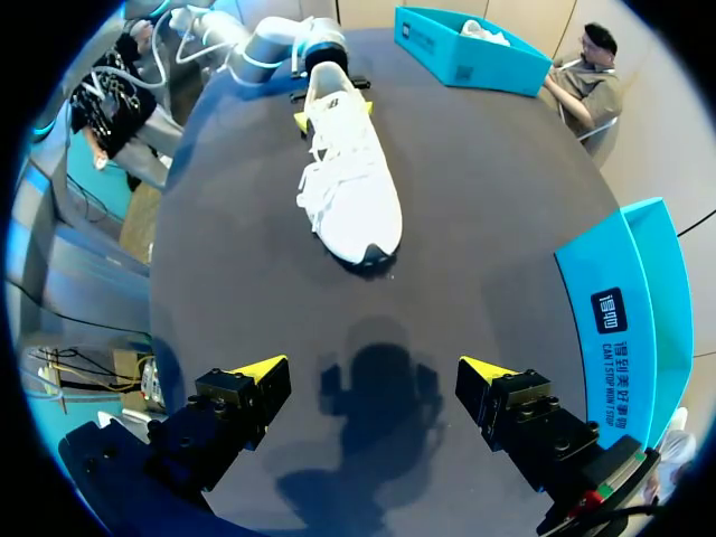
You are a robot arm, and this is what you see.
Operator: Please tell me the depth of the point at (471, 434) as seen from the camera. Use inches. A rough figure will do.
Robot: 9 in
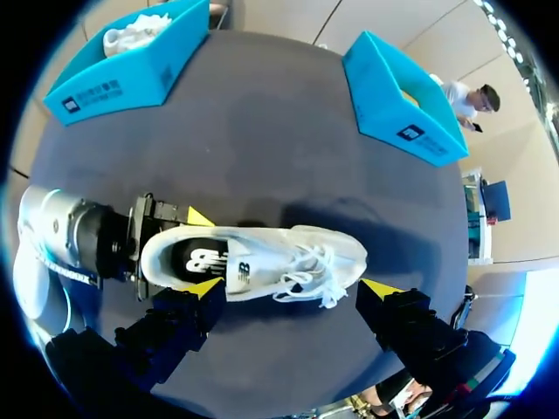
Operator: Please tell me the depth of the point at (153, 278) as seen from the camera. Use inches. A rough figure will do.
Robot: 5 in
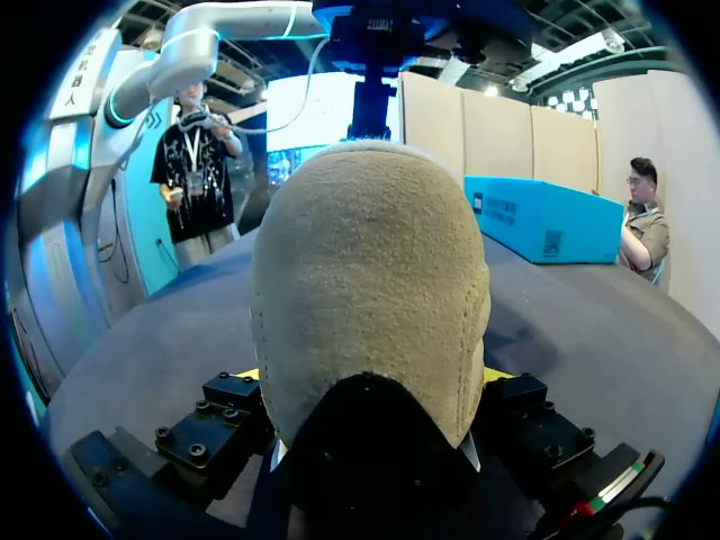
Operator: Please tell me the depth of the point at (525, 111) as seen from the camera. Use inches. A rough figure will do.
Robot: 66 in
